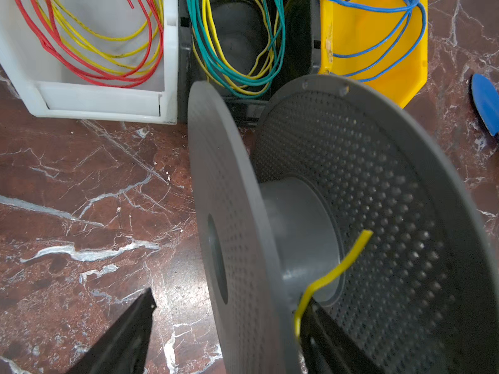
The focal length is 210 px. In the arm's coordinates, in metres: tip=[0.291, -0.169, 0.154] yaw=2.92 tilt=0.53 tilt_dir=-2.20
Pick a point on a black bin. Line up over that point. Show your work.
Black bin: at (299, 58)
Spot straight below the gripper: (193, 237)
Error right in the picture ≈ 0.092 m
Error up in the picture ≈ 0.164 m
Picture right, in the arm's axes = (cos(yaw), sin(yaw)) = (cos(2.92), sin(2.92)) = (-0.976, 0.220)
Picture up, in the arm's axes = (-sin(yaw), cos(yaw)) = (-0.220, -0.976)
Move = error right × picture right + error up × picture up = 0.092 × (-0.976, 0.220) + 0.164 × (-0.220, -0.976) = (-0.126, -0.140) m
Target = tip + move = (0.291, -0.169) + (-0.126, -0.140) = (0.165, -0.309) m
Distance to move = √((-0.126)² + (-0.140)²) = 0.188 m
Lined up already (within 0.02 m)? 0.188 ≥ 0.02, so no
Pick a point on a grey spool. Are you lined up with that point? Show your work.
Grey spool: at (364, 181)
Spot straight below the gripper: (193, 237)
Error right in the picture ≈ 0.061 m
Error up in the picture ≈ 0.053 m
Picture right, in the arm's axes = (cos(yaw), sin(yaw)) = (cos(2.92), sin(2.92)) = (-0.976, 0.220)
Picture up, in the arm's axes = (-sin(yaw), cos(yaw)) = (-0.220, -0.976)
Move = error right × picture right + error up × picture up = 0.061 × (-0.976, 0.220) + 0.053 × (-0.220, -0.976) = (-0.071, -0.038) m
Target = tip + move = (0.291, -0.169) + (-0.071, -0.038) = (0.220, -0.207) m
Distance to move = √((-0.071)² + (-0.038)²) = 0.081 m
Lined up (within 0.02 m)? 0.081 ≥ 0.02, so no
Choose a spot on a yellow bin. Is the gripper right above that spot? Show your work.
Yellow bin: at (399, 87)
Spot straight below the gripper: (193, 237)
Error right in the picture ≈ 0.215 m
Error up in the picture ≈ 0.153 m
Picture right, in the arm's axes = (cos(yaw), sin(yaw)) = (cos(2.92), sin(2.92)) = (-0.976, 0.220)
Picture up, in the arm's axes = (-sin(yaw), cos(yaw)) = (-0.220, -0.976)
Move = error right × picture right + error up × picture up = 0.215 × (-0.976, 0.220) + 0.153 × (-0.220, -0.976) = (-0.243, -0.102) m
Target = tip + move = (0.291, -0.169) + (-0.243, -0.102) = (0.048, -0.271) m
Distance to move = √((-0.243)² + (-0.102)²) = 0.264 m
Lined up (within 0.02 m)? 0.264 ≥ 0.02, so no
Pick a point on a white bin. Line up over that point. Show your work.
White bin: at (104, 103)
Spot straight below the gripper: (193, 237)
Error right in the picture ≈ -0.079 m
Error up in the picture ≈ 0.120 m
Picture right, in the arm's axes = (cos(yaw), sin(yaw)) = (cos(2.92), sin(2.92)) = (-0.976, 0.220)
Picture up, in the arm's axes = (-sin(yaw), cos(yaw)) = (-0.220, -0.976)
Move = error right × picture right + error up × picture up = -0.079 × (-0.976, 0.220) + 0.120 × (-0.220, -0.976) = (0.051, -0.134) m
Target = tip + move = (0.291, -0.169) + (0.051, -0.134) = (0.342, -0.303) m
Distance to move = √(0.051² + (-0.134)²) = 0.143 m
Lined up already (within 0.02 m)? 0.143 ≥ 0.02, so no
